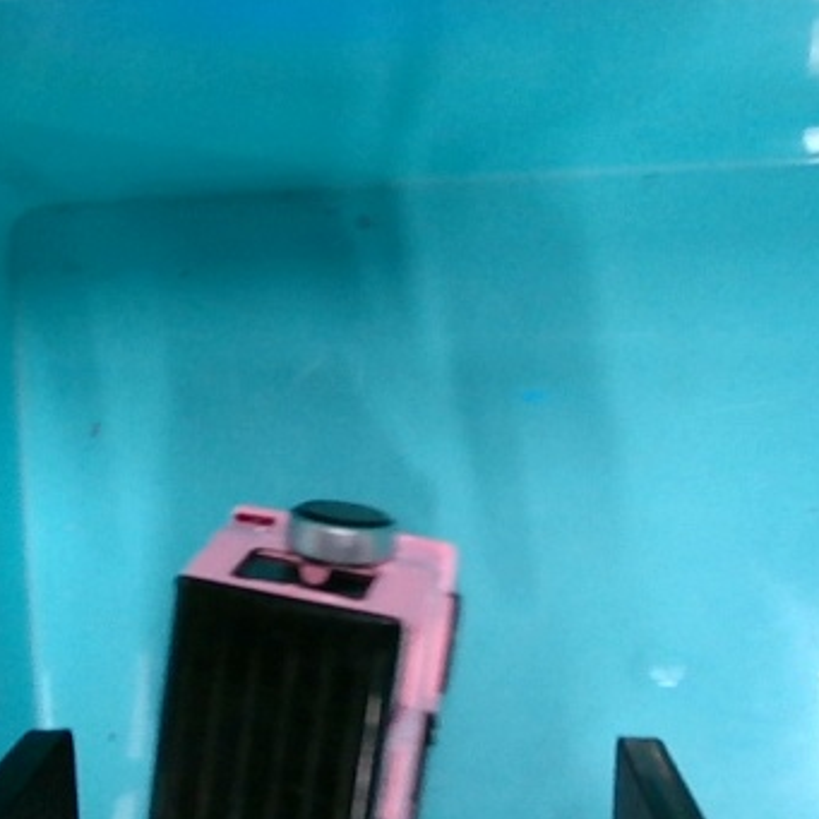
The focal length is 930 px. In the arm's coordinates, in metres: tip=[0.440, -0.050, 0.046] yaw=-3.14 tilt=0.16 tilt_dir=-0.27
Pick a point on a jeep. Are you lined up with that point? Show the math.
Jeep: at (301, 788)
Spot straight below the gripper: (353, 757)
Offset right in the image ≈ -0.003 m
Offset up in the image ≈ 0.004 m
Image right, in the arm's axes = (cos(yaw), sin(yaw)) = (cos(-3.14), sin(-3.14)) = (-1.000, -0.002)
Image up, in the arm's axes = (-sin(yaw), cos(yaw)) = (0.002, -1.000)
Move = offset right × image right + offset up × image up = -0.003 × (-1.000, -0.002) + 0.004 × (0.002, -1.000) = (0.003, -0.004) m
New position = tip + move = (0.440, -0.050) + (0.003, -0.004) = (0.443, -0.054) m
Distance to move = √(0.003² + (-0.004)²) = 0.005 m
Lined up (within 0.02 m)? 0.005 < 0.02, so yes
